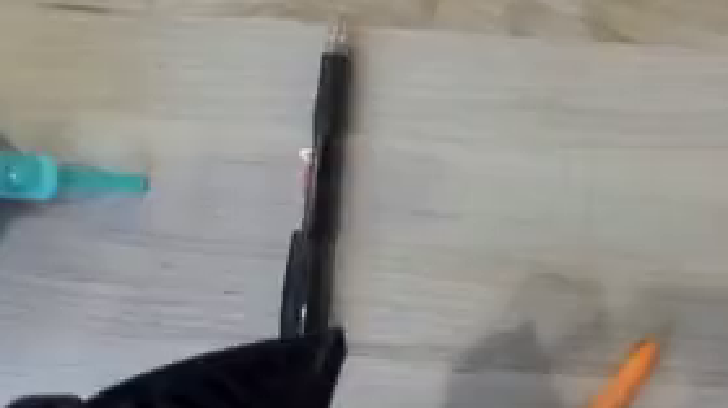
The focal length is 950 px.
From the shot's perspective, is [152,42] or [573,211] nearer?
[573,211]

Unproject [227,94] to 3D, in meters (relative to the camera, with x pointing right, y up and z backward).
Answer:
(-0.054, 0.045, -0.416)

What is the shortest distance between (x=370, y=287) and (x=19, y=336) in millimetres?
146

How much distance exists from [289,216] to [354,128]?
0.045 meters

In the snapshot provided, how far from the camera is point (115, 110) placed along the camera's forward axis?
42.6 cm

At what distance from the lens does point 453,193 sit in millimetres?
388

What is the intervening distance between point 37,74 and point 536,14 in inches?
8.29

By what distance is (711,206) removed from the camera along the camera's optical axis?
363mm

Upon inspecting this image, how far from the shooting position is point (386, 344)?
0.385 metres

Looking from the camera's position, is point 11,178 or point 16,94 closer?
point 11,178

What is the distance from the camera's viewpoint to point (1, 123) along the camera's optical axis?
0.436m

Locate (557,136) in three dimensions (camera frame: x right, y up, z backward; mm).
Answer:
(78, 28, -382)

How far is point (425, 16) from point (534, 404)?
0.165m

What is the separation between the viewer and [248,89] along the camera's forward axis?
0.414m

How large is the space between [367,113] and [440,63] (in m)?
0.036

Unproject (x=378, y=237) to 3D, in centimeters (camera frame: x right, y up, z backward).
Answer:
(0.6, -1.4, -39.2)

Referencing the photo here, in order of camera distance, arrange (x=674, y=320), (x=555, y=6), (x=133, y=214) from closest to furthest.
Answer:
(x=674, y=320)
(x=555, y=6)
(x=133, y=214)

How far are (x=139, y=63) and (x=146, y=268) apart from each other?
8.7 cm

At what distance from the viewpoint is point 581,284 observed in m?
0.370

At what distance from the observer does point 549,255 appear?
14.77 inches

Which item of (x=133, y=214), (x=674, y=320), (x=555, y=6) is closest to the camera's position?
(x=674, y=320)

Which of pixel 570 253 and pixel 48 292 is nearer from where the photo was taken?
pixel 570 253

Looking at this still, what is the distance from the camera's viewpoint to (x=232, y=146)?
0.412m
